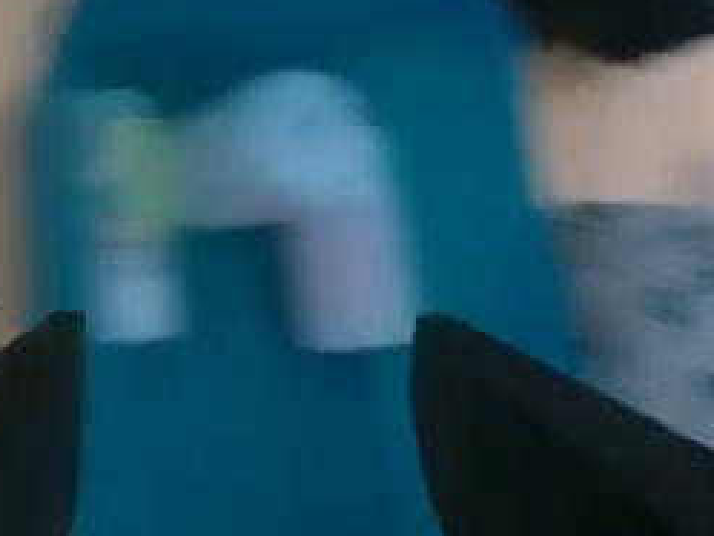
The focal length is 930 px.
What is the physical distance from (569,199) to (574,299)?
0.038 m

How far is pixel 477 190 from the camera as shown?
0.258 meters

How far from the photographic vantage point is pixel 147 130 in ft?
0.785

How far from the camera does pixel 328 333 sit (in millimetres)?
262

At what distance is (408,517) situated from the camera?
29.8cm

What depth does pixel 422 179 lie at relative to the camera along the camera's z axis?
26.8 cm

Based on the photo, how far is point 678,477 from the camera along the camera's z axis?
0.074 metres

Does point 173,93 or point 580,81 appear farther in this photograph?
point 580,81

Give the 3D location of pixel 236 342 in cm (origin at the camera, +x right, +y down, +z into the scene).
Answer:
(-3.5, 2.1, 27.0)

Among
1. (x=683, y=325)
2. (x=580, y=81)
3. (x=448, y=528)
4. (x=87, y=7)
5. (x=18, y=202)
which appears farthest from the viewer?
(x=580, y=81)

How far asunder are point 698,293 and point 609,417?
0.807ft

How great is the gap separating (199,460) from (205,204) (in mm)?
73

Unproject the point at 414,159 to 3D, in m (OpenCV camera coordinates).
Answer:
(0.015, -0.031, 0.270)

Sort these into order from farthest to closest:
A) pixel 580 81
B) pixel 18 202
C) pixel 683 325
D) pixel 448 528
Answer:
pixel 580 81
pixel 683 325
pixel 18 202
pixel 448 528

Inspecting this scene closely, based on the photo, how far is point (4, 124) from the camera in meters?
0.235

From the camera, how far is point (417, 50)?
259mm

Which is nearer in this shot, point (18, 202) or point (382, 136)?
point (18, 202)

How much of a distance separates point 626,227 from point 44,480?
0.279 metres

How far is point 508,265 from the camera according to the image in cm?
25.7

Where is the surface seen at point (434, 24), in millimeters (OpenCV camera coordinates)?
(20, -65, 250)

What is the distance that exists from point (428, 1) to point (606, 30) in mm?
120

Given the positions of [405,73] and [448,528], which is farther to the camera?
[405,73]
